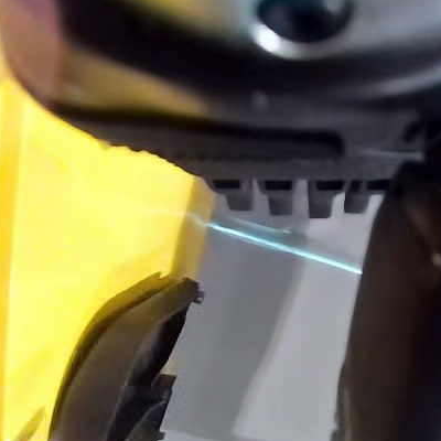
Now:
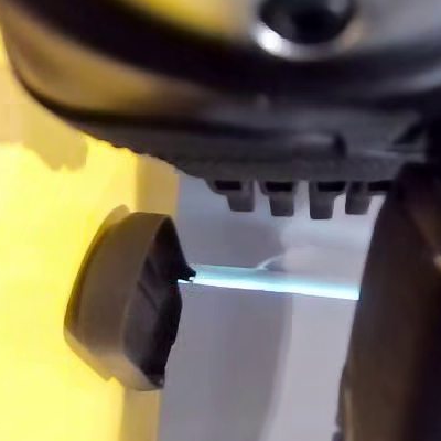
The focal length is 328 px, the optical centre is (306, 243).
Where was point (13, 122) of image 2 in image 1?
hidden
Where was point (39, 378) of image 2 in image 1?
[117, 285]
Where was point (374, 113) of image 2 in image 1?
on the gripper
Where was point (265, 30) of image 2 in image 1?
moved
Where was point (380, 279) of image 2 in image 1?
on the gripper
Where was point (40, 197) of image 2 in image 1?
hidden
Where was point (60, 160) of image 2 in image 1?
hidden
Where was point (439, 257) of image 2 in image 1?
on the gripper
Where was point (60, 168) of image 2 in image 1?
hidden
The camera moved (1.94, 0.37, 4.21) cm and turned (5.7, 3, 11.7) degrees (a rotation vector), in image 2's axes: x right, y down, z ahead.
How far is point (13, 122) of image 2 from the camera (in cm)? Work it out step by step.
Same point in image 1: hidden, so can't triangulate
Depth ≈ 16.9 cm
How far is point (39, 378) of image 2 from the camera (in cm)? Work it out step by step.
Same point in image 1: (117, 285)
Lens distortion: small
Corrected for the turn = (117, 285) rotated by (-5.7, -3, -11.7) degrees = (105, 362)
Parallax in x = 105 - 39 = 66 px
Pixels from centre = 105 - 306 = -201 px
Depth = (focal length * move right - pixels from centre * move ahead) / parallax = (328 * 1.94 - (-201) * 4.21) / 66 = (636.32 - (-846.21)) / 66 = 1482.53 / 66 = 22.5 cm
